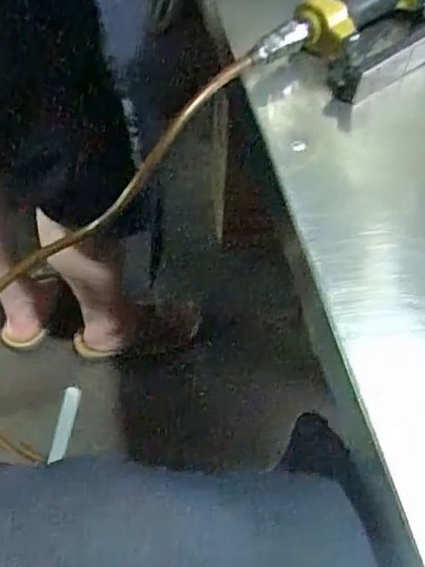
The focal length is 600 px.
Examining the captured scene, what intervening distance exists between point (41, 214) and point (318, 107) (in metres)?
0.451

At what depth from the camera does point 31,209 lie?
86.6cm

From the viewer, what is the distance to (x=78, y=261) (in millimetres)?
892

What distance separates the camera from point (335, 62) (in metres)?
0.541

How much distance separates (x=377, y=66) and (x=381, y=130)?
0.051m

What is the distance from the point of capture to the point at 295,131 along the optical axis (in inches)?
21.41

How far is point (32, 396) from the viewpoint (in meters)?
1.225

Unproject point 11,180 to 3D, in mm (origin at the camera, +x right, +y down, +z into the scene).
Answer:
(-272, -138, 824)

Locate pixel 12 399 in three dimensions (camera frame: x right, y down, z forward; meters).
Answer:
(-0.421, 0.244, 1.221)

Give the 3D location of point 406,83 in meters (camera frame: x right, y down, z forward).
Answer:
(0.168, -0.171, 0.556)

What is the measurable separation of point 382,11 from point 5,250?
619mm

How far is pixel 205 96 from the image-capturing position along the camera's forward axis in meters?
0.514

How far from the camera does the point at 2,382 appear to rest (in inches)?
47.50

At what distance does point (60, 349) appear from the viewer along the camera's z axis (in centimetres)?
118.3

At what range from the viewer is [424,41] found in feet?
1.785
